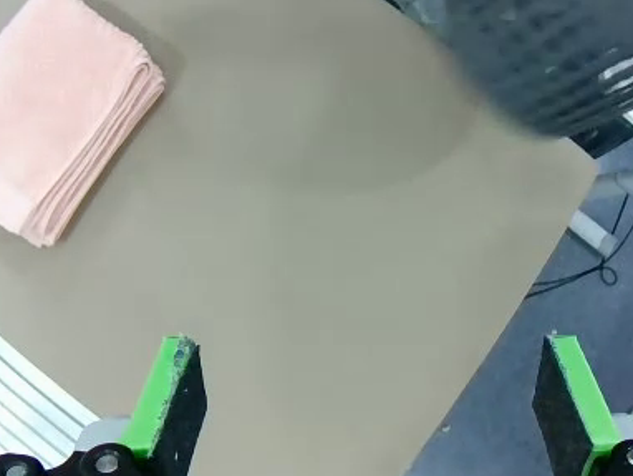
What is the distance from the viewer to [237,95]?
0.673 metres

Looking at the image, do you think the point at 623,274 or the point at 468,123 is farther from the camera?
the point at 623,274

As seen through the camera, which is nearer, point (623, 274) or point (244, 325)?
point (244, 325)

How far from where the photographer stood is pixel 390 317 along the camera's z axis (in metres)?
0.680

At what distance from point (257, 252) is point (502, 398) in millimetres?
1224

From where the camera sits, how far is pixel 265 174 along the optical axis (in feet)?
2.211

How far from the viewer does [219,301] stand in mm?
670

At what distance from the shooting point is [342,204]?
67.8 centimetres

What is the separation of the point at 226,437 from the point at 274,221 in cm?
25.7

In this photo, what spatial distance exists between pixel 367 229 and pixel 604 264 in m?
1.258

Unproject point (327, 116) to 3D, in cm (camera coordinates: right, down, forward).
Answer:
(1.2, -13.8, 67.8)

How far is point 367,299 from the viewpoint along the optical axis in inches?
26.72

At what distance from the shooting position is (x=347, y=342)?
67.7 cm

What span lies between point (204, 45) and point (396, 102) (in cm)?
23.6

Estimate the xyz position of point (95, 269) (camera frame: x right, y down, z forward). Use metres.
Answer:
(-0.256, 0.039, 0.663)

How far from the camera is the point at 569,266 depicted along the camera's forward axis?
164.3cm

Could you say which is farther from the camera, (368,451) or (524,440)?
(524,440)

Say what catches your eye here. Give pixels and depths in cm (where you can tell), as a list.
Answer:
- towel (42, 111): 60.4 cm
- basket (587, 4)
